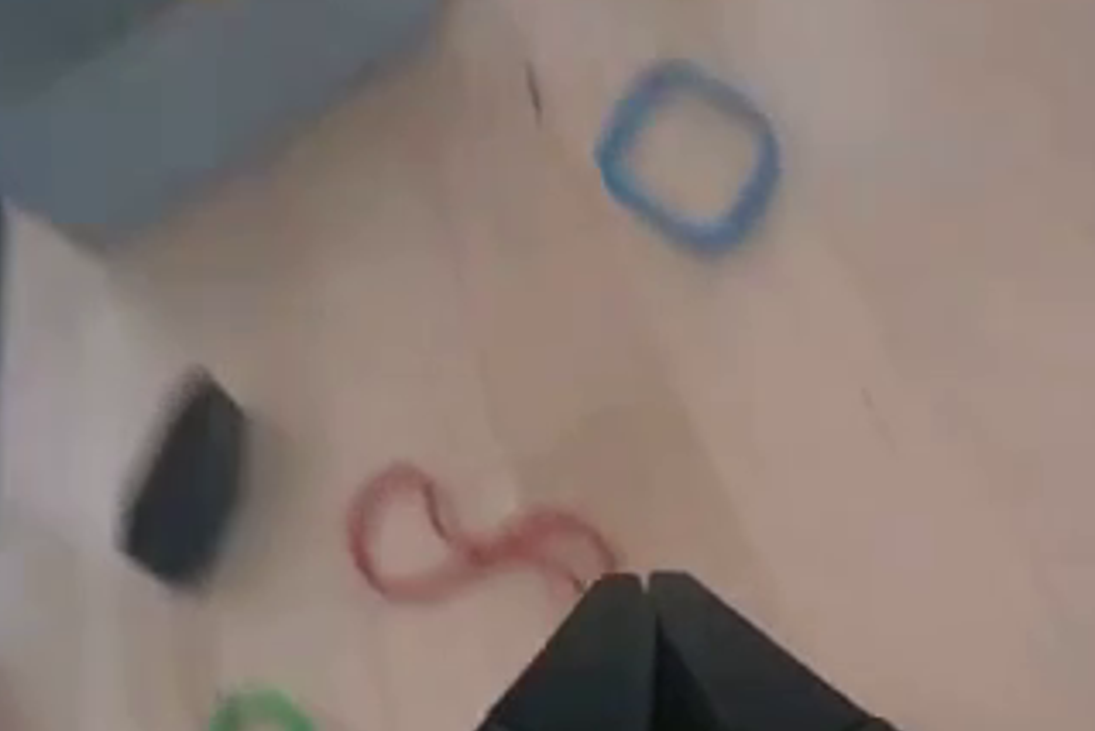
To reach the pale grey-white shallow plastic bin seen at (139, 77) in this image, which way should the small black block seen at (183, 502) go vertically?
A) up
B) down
A) up

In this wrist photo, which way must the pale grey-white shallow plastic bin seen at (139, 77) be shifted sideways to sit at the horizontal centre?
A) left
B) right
B) right

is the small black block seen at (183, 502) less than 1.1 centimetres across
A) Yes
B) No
B) No

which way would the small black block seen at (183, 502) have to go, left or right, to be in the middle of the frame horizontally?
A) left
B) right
B) right

